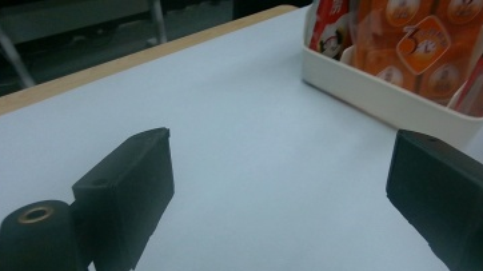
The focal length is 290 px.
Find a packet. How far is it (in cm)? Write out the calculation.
Pixel: (415, 35)
Opposite edges: (355, 52), (471, 52)
Span in pixels = 471 - 355 = 116 px
True span ~ 13.3 cm
Depth = focal length * true span / span in pixels = 290 * 13.3 / 116 = 33.2 cm
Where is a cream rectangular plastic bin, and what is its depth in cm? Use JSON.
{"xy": [392, 104], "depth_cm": 31.4}
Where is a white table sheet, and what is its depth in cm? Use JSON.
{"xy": [283, 242], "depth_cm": 22.5}
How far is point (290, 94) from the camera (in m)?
0.38
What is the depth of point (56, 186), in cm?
25.1
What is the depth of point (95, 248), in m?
0.07
